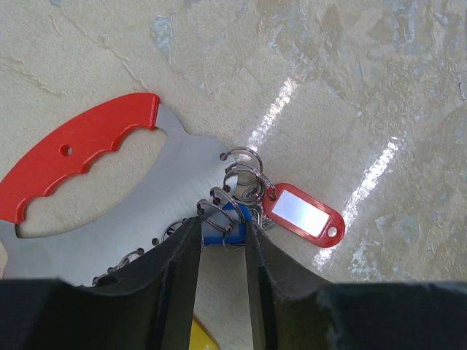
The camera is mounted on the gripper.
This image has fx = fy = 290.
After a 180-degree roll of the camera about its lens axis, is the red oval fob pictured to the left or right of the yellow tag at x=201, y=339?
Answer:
left
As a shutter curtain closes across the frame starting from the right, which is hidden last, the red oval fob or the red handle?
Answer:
the red handle
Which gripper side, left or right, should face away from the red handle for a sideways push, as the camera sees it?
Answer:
right
